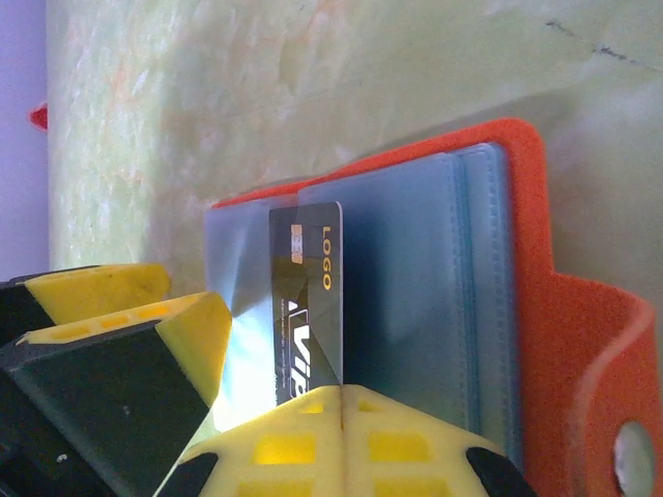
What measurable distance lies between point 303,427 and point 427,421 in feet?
0.074

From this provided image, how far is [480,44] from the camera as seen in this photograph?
95mm

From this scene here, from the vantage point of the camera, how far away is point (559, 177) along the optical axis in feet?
0.273

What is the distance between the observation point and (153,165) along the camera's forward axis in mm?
237

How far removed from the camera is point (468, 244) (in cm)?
8.3

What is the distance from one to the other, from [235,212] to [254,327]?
4.6 centimetres

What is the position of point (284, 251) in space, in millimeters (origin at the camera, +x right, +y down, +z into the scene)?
(-15, 1, 121)

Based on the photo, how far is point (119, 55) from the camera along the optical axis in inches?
10.94

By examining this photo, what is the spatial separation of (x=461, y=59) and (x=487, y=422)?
3.30 inches

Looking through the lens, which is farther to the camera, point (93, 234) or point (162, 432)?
point (93, 234)

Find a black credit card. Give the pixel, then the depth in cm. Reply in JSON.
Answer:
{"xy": [307, 300], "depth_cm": 10.9}

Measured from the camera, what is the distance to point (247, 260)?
0.491ft

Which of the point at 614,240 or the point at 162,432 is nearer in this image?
the point at 614,240

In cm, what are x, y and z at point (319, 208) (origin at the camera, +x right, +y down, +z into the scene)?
(-0.4, -1.0, 10.4)

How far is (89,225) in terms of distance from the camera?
0.340 metres

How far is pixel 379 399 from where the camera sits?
8.2 centimetres

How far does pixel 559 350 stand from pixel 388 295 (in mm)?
38

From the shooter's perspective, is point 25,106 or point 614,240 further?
point 25,106
